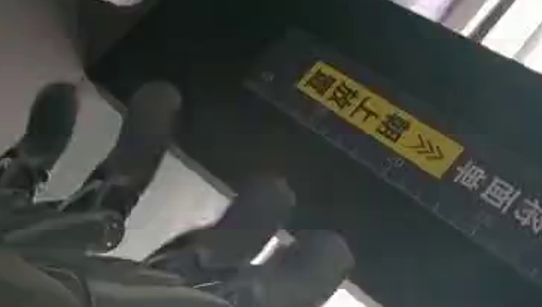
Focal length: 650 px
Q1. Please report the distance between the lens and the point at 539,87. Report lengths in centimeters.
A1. 33.6

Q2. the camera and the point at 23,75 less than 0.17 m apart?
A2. no

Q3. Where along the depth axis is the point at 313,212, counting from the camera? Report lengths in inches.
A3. 13.1

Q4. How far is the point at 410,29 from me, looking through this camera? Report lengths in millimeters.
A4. 362

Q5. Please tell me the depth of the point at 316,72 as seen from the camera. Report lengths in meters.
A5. 0.364

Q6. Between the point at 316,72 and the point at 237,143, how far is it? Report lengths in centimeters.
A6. 6.0

